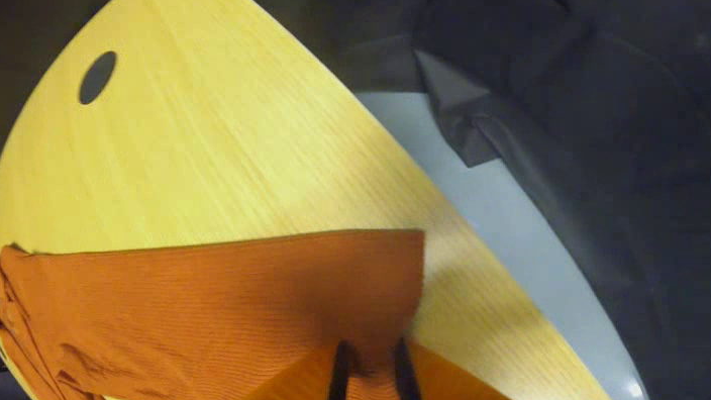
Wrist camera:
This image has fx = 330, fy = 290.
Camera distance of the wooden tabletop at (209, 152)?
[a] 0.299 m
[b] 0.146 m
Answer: b
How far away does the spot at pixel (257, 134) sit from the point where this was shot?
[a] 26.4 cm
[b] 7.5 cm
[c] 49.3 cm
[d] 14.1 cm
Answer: d
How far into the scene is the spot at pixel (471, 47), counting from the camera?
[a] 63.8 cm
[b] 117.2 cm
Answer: a
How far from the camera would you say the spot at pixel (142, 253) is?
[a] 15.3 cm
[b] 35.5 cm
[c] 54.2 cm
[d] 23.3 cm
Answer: a
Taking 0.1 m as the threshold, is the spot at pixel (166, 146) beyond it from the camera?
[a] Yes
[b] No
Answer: a
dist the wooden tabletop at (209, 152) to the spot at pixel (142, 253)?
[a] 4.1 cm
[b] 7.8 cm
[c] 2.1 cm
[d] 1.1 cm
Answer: b
